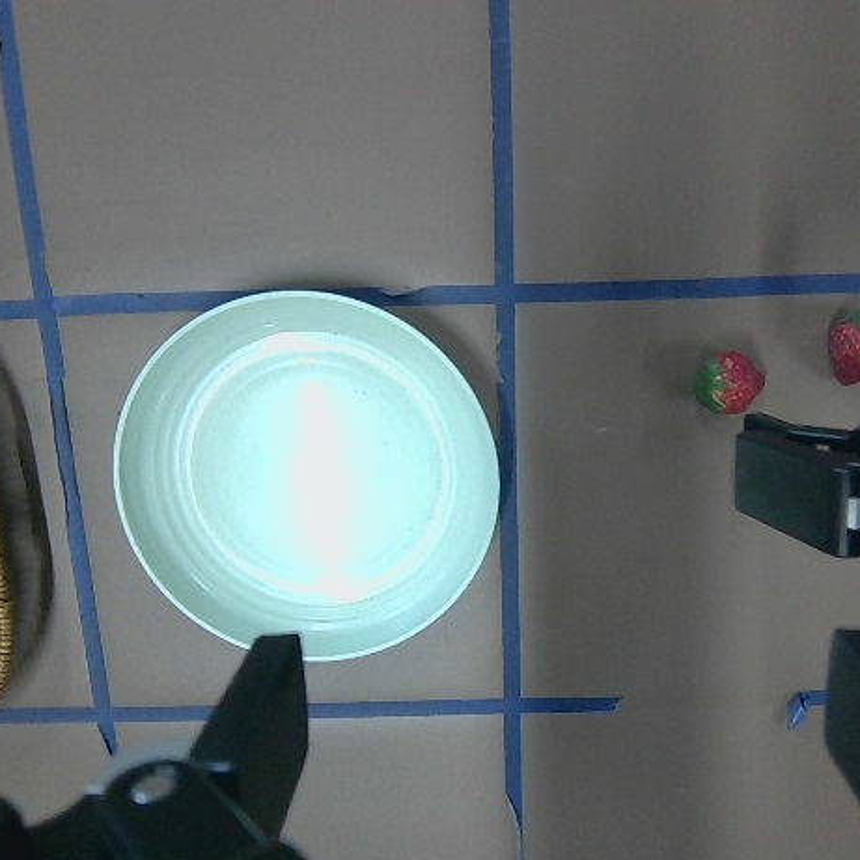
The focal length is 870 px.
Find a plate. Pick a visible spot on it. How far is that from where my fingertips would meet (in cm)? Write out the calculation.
Where the fingertips would meet: at (564, 656), depth: about 15.9 cm
Plate: at (306, 465), depth: about 46.3 cm
Ahead = object depth - fingertip depth = 46.3 - 15.9 = 30.4 cm
Right of the fingertips: about -11.5 cm
Down from the fingertips: about -2.8 cm
Distance = sqrt(ahead^2 + right^2 + down^2) = sqrt(30.4^2 + (-11.5)^2 + (-2.8)^2) = 32.6 cm
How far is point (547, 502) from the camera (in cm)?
47.4
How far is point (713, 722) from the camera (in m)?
0.506
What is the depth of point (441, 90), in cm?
42.5
